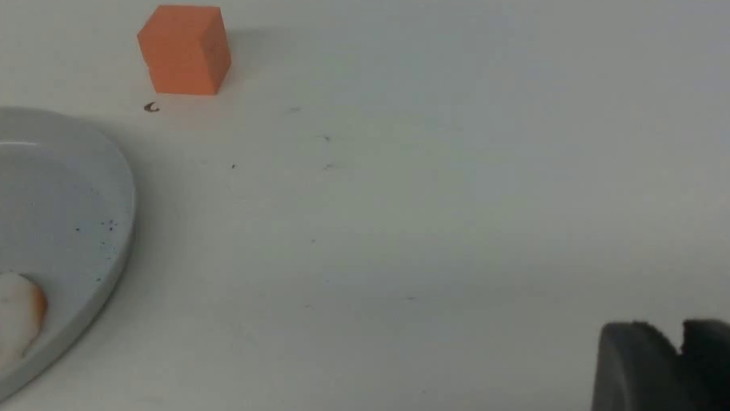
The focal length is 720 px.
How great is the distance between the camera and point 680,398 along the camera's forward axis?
0.085m

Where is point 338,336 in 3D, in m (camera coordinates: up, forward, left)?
(-0.050, 0.278, 0.010)

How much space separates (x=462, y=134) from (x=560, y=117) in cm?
5.1

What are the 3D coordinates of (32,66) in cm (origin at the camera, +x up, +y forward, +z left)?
(8.2, 43.6, 19.7)

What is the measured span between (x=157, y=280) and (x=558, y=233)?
0.558ft

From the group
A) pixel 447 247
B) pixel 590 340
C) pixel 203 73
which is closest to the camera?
pixel 590 340

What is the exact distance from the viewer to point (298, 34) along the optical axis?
17.38 inches

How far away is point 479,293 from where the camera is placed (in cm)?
28.8

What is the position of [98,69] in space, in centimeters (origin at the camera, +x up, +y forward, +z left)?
(8.0, 42.9, 15.6)

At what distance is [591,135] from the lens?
0.352m

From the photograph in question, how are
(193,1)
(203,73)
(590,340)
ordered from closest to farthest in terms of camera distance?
(590,340) < (203,73) < (193,1)

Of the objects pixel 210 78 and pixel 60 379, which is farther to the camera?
pixel 210 78

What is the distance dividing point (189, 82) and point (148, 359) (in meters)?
0.173

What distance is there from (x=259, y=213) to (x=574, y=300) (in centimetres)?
14.2

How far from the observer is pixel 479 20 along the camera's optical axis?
1.440 feet

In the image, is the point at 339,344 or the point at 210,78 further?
the point at 210,78

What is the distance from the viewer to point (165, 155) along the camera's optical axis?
366 millimetres

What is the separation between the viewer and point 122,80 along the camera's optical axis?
41.9 cm

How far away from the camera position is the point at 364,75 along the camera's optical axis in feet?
1.325

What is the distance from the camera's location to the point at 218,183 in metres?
0.347

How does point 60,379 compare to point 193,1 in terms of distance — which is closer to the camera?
point 60,379

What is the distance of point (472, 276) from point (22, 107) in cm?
24.4

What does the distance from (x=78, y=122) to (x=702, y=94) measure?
0.315 m
